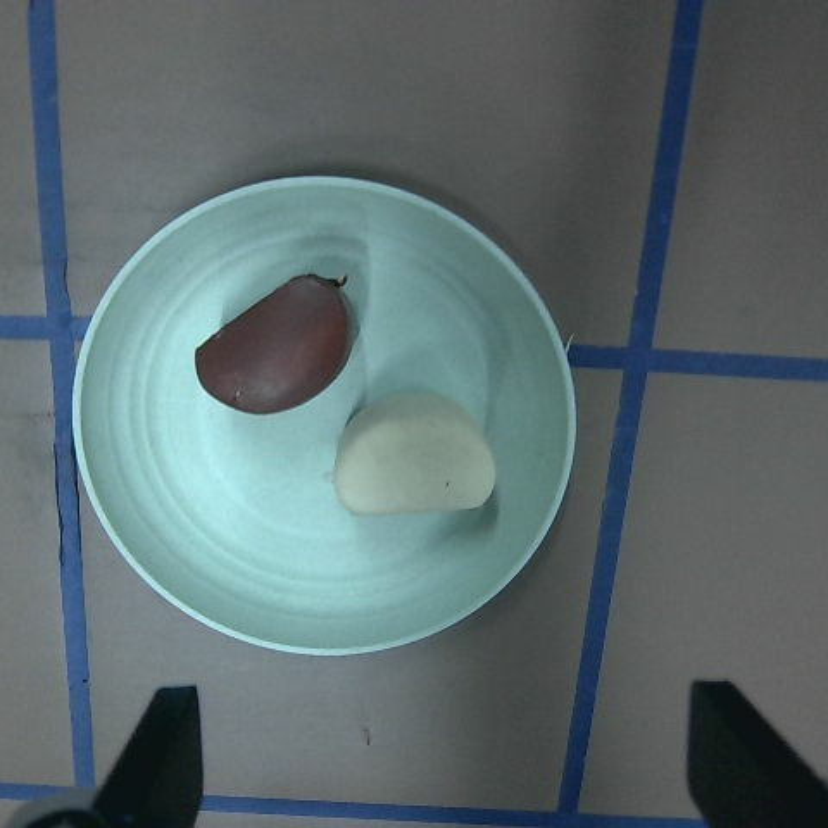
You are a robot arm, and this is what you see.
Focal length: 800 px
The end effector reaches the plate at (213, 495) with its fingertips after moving 84 millimetres to the left, 3 millimetres up and 189 millimetres forward.
